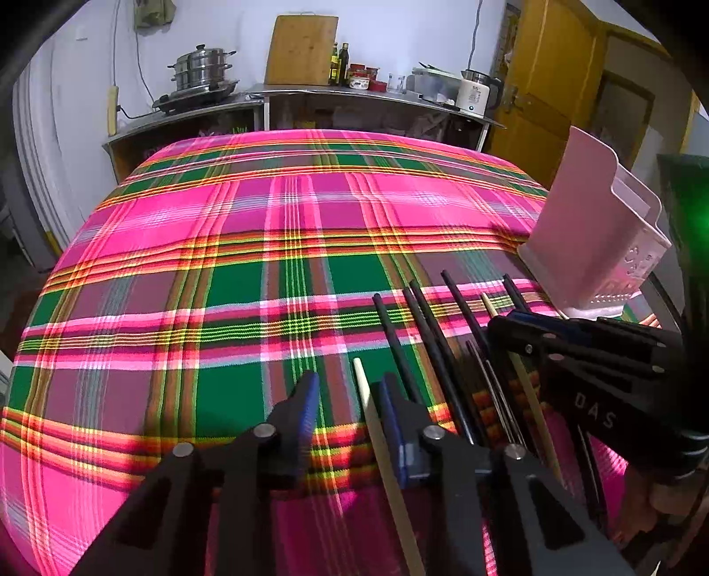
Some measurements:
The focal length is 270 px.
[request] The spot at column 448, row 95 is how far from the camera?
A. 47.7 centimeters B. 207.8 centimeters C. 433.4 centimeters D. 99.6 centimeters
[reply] D
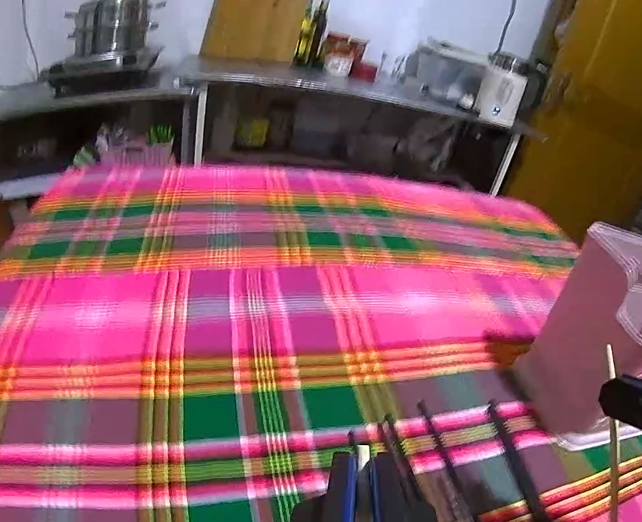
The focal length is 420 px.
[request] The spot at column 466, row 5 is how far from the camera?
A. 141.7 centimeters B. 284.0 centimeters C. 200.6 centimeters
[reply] A
